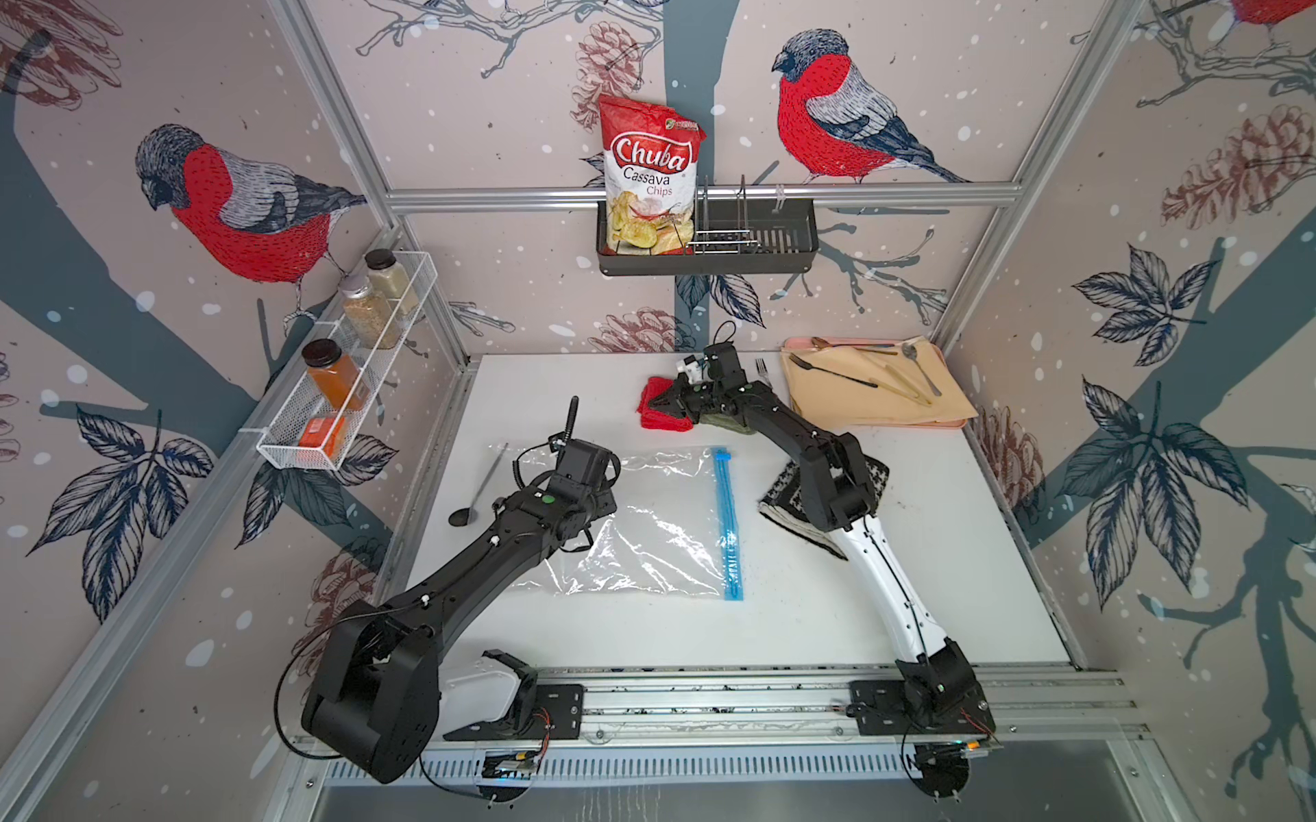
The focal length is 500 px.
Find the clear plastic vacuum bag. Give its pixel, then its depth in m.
(670, 532), 0.877 m
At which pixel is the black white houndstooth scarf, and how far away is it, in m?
(784, 501), 0.929 m
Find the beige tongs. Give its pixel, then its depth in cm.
(918, 394), 114.5 cm
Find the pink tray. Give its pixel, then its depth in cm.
(810, 342), 125.3 cm
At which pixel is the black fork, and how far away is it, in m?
(801, 362), 1.222 m
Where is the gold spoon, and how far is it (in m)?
(818, 342), 1.247 m
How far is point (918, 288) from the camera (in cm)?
118.1
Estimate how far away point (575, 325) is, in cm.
123.1
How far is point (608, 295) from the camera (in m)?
1.164
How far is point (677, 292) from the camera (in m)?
1.174
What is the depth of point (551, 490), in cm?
66.7
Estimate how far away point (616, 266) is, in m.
0.923
